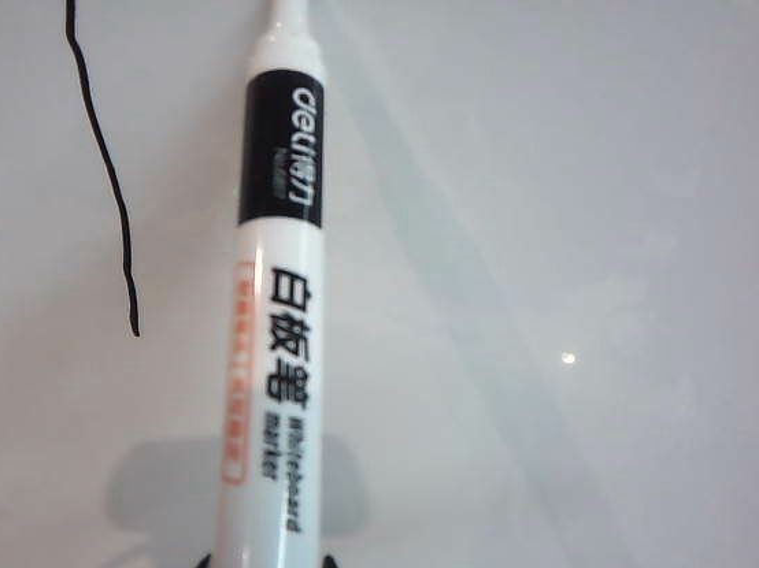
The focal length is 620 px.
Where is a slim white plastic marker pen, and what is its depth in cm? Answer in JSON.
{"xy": [267, 557], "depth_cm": 8.3}
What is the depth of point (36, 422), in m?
0.216
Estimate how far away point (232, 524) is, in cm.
8.5
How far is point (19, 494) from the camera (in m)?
0.234
